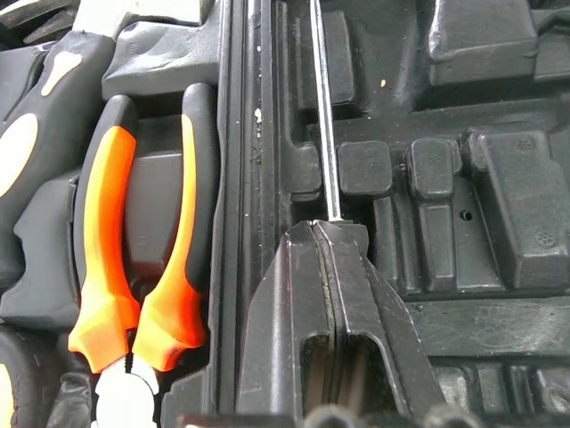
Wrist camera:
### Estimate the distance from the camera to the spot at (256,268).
107mm

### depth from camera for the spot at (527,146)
107mm

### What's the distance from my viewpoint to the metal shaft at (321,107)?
129mm

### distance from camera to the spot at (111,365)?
110mm

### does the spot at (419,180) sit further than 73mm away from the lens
yes

